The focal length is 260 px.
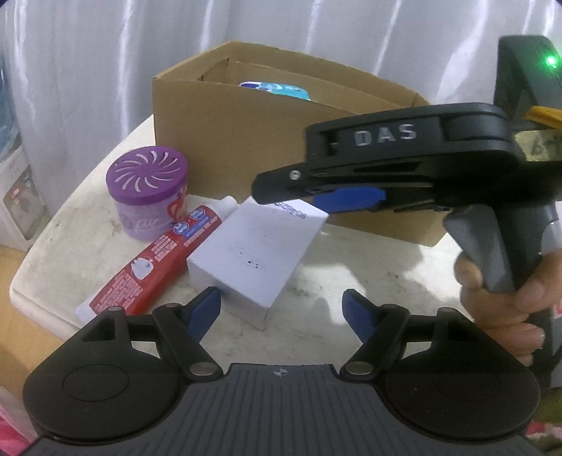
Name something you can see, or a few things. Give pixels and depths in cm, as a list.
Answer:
- purple air-freshener pot [147,189]: 16.7 cm
- pale table [369,274]: 22.0 cm
- red toothpaste tube [154,255]: 16.7 cm
- white carton [256,245]: 16.7 cm

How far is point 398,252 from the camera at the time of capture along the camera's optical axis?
0.24 m

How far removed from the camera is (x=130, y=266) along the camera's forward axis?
162 mm

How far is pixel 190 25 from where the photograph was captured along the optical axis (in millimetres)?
379

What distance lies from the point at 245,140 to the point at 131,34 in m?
0.41

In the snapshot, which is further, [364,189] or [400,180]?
[364,189]

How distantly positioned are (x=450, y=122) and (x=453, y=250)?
253 millimetres

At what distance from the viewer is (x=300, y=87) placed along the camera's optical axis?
34.6 cm

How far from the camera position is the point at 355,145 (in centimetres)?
8.3

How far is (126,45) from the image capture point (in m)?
0.34

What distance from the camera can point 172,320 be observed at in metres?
0.09

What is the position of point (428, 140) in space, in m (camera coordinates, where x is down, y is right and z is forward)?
(-0.029, 0.047, 0.071)

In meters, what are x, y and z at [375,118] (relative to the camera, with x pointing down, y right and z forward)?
(-0.038, 0.032, 0.078)

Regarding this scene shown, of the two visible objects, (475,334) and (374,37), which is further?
(374,37)

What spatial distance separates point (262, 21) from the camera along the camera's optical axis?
1.147 ft

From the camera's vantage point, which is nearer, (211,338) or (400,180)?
(400,180)

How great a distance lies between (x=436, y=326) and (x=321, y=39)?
1.536 feet

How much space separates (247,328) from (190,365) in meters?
0.11
